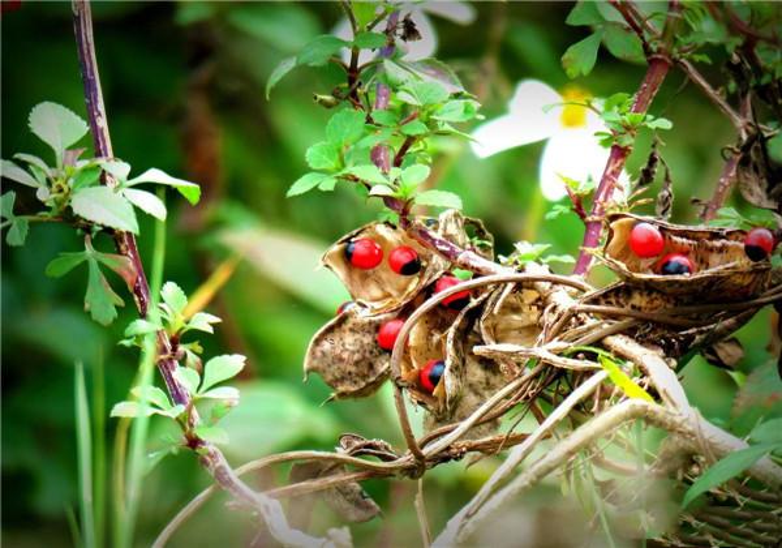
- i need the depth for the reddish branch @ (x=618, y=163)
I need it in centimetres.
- It's 31.6 cm away.
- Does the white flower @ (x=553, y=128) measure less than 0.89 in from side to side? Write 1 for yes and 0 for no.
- 0
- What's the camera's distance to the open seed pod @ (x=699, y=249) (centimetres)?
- Roughly 28.8 cm from the viewpoint.
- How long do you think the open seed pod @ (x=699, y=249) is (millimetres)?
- Maybe 29 mm.
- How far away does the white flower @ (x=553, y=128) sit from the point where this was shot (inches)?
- About 15.5 in from the camera.
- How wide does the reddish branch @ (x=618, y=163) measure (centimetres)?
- It's about 0.3 cm across.
